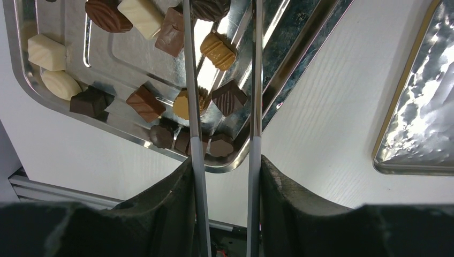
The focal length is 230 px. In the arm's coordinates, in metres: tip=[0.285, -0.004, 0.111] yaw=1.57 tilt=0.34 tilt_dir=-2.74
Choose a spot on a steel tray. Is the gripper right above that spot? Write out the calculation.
Steel tray: pixel (115, 61)
Spot straight below the gripper: (240, 98)
Error right in the picture ≈ -0.125 m
Error up in the picture ≈ 0.030 m
Picture right, in the arm's axes = (cos(yaw), sin(yaw)) = (cos(1.57), sin(1.57)) = (0.001, 1.000)
Picture up, in the arm's axes = (-sin(yaw), cos(yaw)) = (-1.000, 0.001)
Move = error right × picture right + error up × picture up = -0.125 × (0.001, 1.000) + 0.030 × (-1.000, 0.001) = (-0.030, -0.125) m
Target = tip + move = (0.285, -0.004) + (-0.030, -0.125) = (0.255, -0.129) m
Length of the move = √((-0.030)² + (-0.125)²) = 0.129 m
Lined up (within 0.02 m)? 0.129 ≥ 0.02, so no
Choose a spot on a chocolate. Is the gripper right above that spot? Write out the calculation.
Chocolate: pixel (142, 101)
Spot straight below the gripper: (240, 98)
Error right in the picture ≈ -0.098 m
Error up in the picture ≈ -0.005 m
Picture right, in the arm's axes = (cos(yaw), sin(yaw)) = (cos(1.57), sin(1.57)) = (0.001, 1.000)
Picture up, in the arm's axes = (-sin(yaw), cos(yaw)) = (-1.000, 0.001)
Move = error right × picture right + error up × picture up = -0.098 × (0.001, 1.000) + (-0.005) × (-1.000, 0.001) = (0.005, -0.098) m
Target = tip + move = (0.285, -0.004) + (0.005, -0.098) = (0.290, -0.102) m
Length of the move = √(0.005² + (-0.098)²) = 0.098 m
Lined up (within 0.02 m)? 0.098 ≥ 0.02, so no
